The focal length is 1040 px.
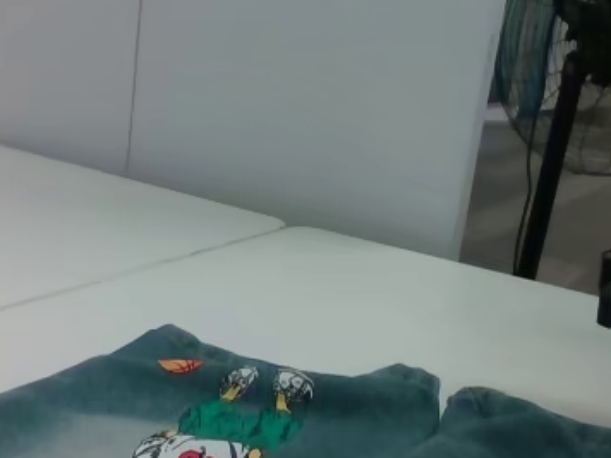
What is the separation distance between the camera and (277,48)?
106.6cm

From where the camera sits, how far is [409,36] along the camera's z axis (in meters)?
1.005

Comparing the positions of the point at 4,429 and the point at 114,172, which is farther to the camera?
the point at 114,172

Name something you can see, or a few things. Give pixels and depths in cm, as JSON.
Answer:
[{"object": "hems", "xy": [591, 424], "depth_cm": 56.9}]

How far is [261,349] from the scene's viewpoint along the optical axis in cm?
67.8

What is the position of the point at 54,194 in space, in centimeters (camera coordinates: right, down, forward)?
(-24.6, -3.4, 101.7)

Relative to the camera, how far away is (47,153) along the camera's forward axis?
1.206 metres

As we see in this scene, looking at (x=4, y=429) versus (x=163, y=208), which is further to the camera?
(x=163, y=208)

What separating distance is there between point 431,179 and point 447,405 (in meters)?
0.426

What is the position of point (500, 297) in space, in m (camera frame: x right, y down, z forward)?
(0.159, 0.056, 0.861)

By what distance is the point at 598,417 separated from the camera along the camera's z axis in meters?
0.632

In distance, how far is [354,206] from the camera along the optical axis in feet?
3.459

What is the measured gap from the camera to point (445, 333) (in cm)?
75.5

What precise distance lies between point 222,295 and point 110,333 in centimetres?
12.6

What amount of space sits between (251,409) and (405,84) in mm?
529

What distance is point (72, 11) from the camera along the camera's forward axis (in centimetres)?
116.2

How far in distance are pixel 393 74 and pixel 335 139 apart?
0.291 ft
